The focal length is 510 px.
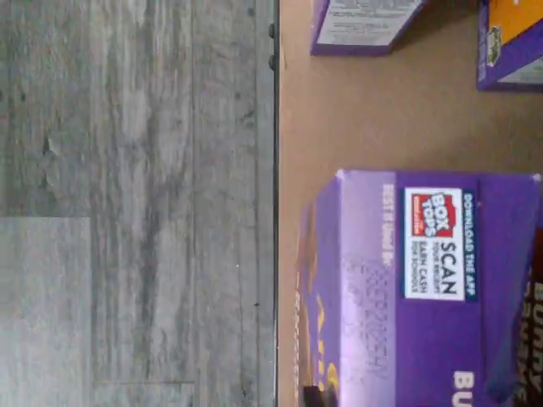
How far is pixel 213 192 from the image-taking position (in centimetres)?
38.6

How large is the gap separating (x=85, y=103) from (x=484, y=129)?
0.279 m

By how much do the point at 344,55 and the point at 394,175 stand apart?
21.6cm

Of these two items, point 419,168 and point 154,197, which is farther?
point 154,197

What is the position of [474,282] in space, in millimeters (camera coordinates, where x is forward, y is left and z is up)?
(117, -45, -16)

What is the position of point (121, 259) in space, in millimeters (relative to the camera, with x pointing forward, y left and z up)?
(384, 117, -35)

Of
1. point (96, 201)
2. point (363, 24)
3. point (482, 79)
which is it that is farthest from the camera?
point (96, 201)

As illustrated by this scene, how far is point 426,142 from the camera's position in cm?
32.0

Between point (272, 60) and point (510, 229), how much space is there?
245mm

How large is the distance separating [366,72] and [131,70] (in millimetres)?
176

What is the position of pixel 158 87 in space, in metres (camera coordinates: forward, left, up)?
(0.383, 0.090, 0.093)

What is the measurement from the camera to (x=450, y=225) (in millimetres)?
118

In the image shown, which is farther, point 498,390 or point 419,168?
point 419,168

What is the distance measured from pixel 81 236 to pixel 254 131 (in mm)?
150

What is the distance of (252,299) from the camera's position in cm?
38.8

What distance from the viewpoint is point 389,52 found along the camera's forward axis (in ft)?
1.028

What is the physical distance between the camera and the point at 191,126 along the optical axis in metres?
0.385

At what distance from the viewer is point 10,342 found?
38.1 cm

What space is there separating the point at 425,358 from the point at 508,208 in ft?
0.128

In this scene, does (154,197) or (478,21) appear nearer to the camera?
(478,21)

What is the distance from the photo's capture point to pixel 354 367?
0.396 ft

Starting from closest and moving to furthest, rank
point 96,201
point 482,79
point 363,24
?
point 363,24 < point 482,79 < point 96,201

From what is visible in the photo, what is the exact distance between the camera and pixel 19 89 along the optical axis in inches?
14.91
